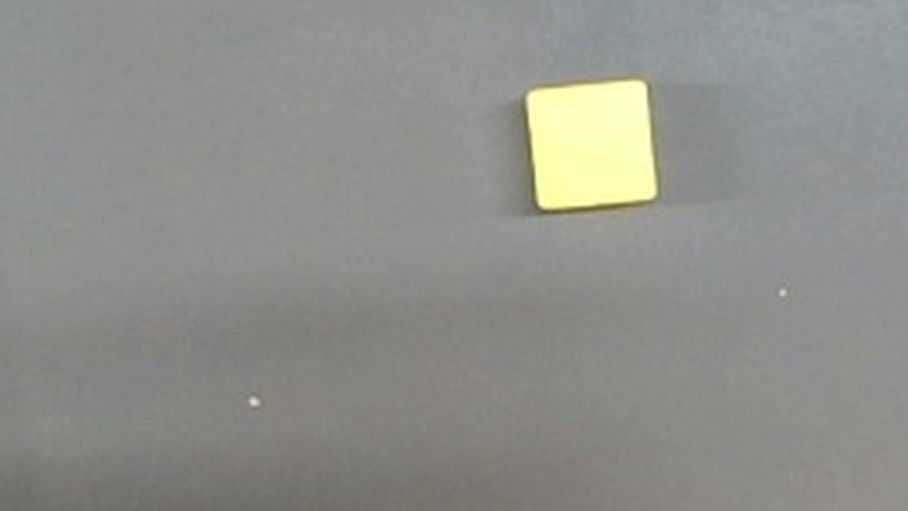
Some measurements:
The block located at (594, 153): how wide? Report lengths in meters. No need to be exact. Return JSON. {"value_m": 0.05}
